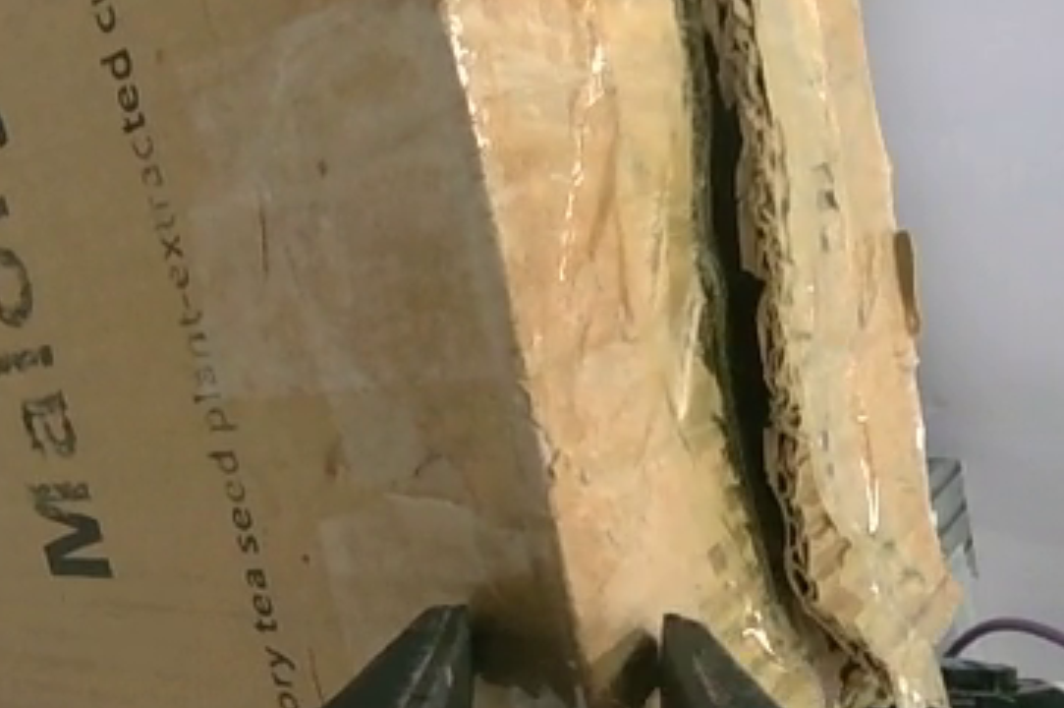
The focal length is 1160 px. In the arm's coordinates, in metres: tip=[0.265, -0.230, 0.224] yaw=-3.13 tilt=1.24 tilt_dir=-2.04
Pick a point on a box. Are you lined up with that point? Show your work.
Box: pixel (313, 207)
Going straight down, the gripper lands at: (242, 634)
Offset right in the image ≈ -0.026 m, ignoring height (the point only appears right of the landing spot because of the viewpoint)
Offset up in the image ≈ 0.053 m
Image right, in the arm's axes = (cos(yaw), sin(yaw)) = (cos(-3.13), sin(-3.13)) = (-1.000, -0.012)
Image up, in the arm's axes = (-sin(yaw), cos(yaw)) = (0.012, -1.000)
Move = offset right · image right + offset up · image up = -0.026 · (-1.000, -0.012) + 0.053 · (0.012, -1.000) = (0.027, -0.053) m
Goal = tip + move = (0.265, -0.230) + (0.027, -0.053) = (0.292, -0.283) m
Distance to move = √(0.027² + (-0.053)²) = 0.059 m
Lined up (within 0.02 m)? 0.059 ≥ 0.02, so no
